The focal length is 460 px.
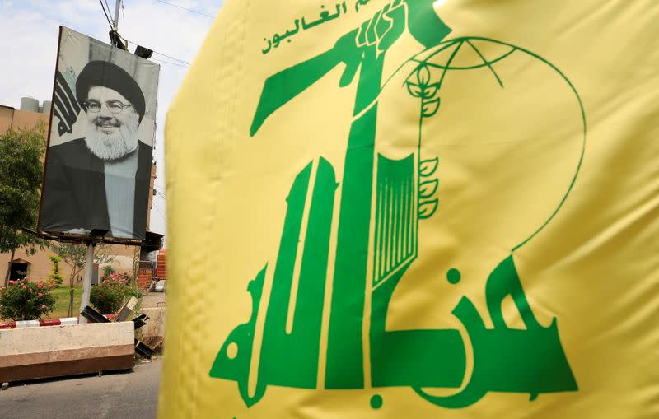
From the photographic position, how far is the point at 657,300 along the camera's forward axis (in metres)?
0.83

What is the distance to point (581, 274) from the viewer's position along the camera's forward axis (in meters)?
0.85

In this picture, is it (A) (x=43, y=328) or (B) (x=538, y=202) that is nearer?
(B) (x=538, y=202)

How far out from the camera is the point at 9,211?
1379 centimetres

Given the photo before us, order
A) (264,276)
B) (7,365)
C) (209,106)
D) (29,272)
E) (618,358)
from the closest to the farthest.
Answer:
(618,358), (264,276), (209,106), (7,365), (29,272)

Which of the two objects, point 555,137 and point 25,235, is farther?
point 25,235

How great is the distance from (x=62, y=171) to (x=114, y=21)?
542 centimetres

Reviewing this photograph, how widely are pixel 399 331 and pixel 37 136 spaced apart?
695 inches

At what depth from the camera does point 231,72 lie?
1328 millimetres

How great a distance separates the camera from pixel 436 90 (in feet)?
3.26

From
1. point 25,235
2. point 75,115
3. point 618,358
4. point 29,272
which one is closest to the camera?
point 618,358

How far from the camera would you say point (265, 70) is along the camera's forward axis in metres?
1.26

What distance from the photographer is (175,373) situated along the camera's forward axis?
127 centimetres

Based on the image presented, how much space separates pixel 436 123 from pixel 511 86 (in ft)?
0.54

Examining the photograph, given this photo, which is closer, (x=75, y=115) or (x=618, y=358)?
(x=618, y=358)

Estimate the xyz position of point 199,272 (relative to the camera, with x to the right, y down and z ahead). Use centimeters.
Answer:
(-35, 17, 124)

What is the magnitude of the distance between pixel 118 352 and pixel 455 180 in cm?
802

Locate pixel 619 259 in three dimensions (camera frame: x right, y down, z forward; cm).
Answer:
(53, 9, 84)

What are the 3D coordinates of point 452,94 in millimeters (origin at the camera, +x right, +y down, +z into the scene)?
(262, -246, 979)

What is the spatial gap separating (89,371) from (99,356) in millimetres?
260

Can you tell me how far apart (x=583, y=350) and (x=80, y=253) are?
29.3 metres

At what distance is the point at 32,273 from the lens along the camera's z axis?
32.2 meters

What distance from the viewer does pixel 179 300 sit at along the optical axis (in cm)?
130
